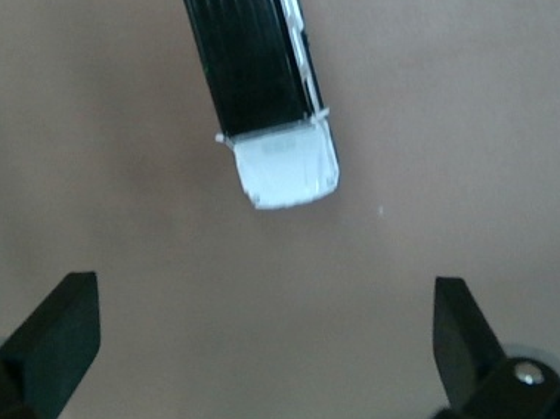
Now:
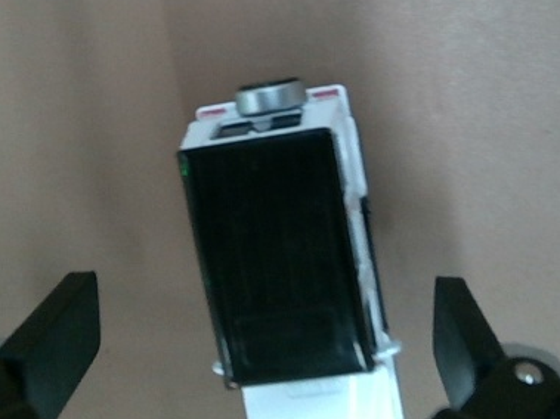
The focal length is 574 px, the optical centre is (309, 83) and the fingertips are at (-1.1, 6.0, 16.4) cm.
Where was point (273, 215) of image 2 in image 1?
[241, 23]
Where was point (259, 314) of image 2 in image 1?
[240, 88]
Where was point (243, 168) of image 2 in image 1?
[222, 0]
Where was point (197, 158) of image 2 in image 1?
out of view
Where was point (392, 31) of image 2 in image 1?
out of view
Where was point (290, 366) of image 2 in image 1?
[260, 118]
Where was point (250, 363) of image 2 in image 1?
[236, 120]
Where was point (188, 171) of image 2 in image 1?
[190, 5]
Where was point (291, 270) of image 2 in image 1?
[254, 56]
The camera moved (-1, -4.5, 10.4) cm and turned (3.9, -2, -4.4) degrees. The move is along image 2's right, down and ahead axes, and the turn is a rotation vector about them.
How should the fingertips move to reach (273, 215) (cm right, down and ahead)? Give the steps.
Same point in image 1: (241, 23)
Lens distortion: small
Without the rotation = (241, 23) rotated by (-3.9, 2, 4.4) degrees = (265, 58)
Parallax in y = 58 - 215 = -157 px
Pixels from centre = 58 - 83 = -25 px
Depth = (focal length * move down - pixels from centre * move ahead) / parallax = (574 * (-4.5) - (-25) * 10.4) / (-157) = (-2583 - (-260)) / (-157) = -2323 / (-157) = 14.8 cm
Right of the camera = (x - centre x) * depth / focal length = (273 - 309) * 14.8 / 574 = -0.9 cm
Down from the camera = (y - centre y) * depth / focal length = (215 - 83) * 14.8 / 574 = 3.4 cm
Offset = (right, down, depth) - fingertips = (-0.9, 3.4, 14.8) - (-1.1, 6.0, 16.4) = (0.2, -2.6, -1.6) cm
Would the fingertips close on that exact spot? no
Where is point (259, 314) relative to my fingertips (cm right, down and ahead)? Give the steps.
Same point in image 1: (240, 88)
Lens distortion: small
Without the rotation = (240, 88) rotated by (-3.9, 2, 4.4) degrees = (258, 122)
Parallax in y = 122 - 314 = -192 px
Pixels from centre = 122 - 83 = 39 px
Depth = (focal length * move down - pixels from centre * move ahead) / parallax = (574 * (-4.5) - 39 * 10.4) / (-192) = (-2583 - 405.6) / (-192) = -2988.6 / (-192) = 15.6 cm
Right of the camera = (x - centre x) * depth / focal length = (259 - 309) * 15.6 / 574 = -1.4 cm
Down from the camera = (y - centre y) * depth / focal length = (314 - 83) * 15.6 / 574 = 6.3 cm
Offset = (right, down, depth) - fingertips = (-1.4, 6.3, 15.6) - (-1.1, 6.0, 16.4) = (-0.3, 0.3, -0.8) cm
Would the fingertips close on that exact spot? yes
